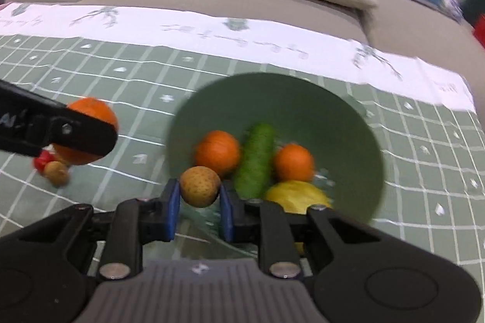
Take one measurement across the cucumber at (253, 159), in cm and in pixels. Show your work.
Physical size: about 3.3 cm
Edge pixels: (241, 156), (272, 166)
Size in pixels = sqrt((272 - 241)^2 + (166 - 156)^2) = 33 px
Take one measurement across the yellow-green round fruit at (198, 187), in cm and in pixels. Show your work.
Physical size: about 2.1 cm
Edge pixels: (194, 206), (203, 166)
Size in pixels = sqrt((203 - 194)^2 + (206 - 166)^2) = 41 px
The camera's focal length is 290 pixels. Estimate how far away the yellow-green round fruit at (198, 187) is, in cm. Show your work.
Depth = focal length * physical size / size in pixels = 290 * 2.1 / 41 = 14.9 cm
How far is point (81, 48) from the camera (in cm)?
48.0
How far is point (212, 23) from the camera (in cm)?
54.6
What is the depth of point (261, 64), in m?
0.45
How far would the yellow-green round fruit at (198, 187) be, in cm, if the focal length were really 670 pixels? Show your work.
Depth = focal length * physical size / size in pixels = 670 * 2.1 / 41 = 34.3 cm
